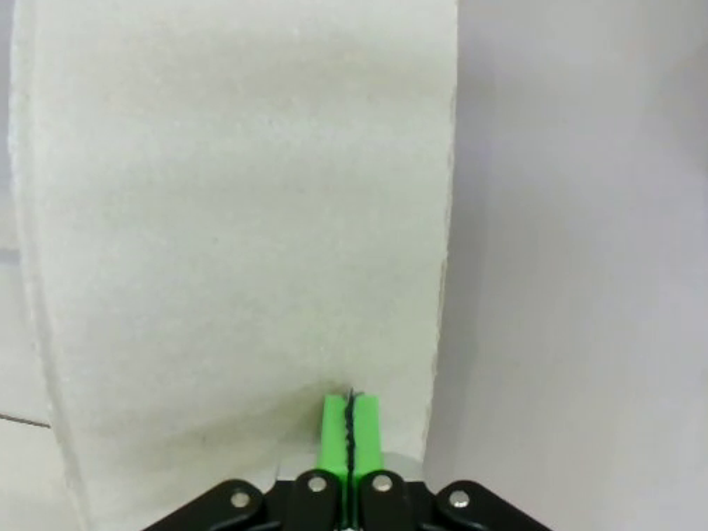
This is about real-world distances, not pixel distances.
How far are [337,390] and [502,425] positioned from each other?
0.122 meters

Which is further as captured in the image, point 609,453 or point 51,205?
point 609,453

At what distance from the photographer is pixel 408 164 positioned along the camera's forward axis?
5.05 inches

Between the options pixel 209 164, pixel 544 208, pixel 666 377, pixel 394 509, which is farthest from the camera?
pixel 666 377

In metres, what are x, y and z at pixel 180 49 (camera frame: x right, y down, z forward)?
(-0.039, -0.049, 0.102)

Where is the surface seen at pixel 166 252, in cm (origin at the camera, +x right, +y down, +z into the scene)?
(-4.5, -0.3, 11.4)

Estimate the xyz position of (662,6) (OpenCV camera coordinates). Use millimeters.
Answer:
(144, -120, 178)

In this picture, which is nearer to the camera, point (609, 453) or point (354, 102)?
point (354, 102)

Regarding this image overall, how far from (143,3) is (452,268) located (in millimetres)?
154

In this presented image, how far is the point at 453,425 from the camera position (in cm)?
22.6

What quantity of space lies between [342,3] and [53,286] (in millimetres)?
99

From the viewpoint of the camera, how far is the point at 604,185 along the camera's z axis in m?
0.199

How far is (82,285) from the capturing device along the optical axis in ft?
0.360

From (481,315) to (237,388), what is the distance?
0.120 meters

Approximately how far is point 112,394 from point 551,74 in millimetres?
197

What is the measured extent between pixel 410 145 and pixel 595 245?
124 millimetres

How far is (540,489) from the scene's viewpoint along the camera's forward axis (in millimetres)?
238

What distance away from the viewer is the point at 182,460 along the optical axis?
0.431 ft

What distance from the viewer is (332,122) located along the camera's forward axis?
11.9 cm

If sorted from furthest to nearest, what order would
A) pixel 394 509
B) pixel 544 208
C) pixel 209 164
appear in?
pixel 544 208
pixel 209 164
pixel 394 509

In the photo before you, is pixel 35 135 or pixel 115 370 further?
pixel 115 370

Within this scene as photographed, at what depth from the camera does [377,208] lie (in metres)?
0.129

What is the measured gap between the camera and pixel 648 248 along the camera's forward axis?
0.678 feet
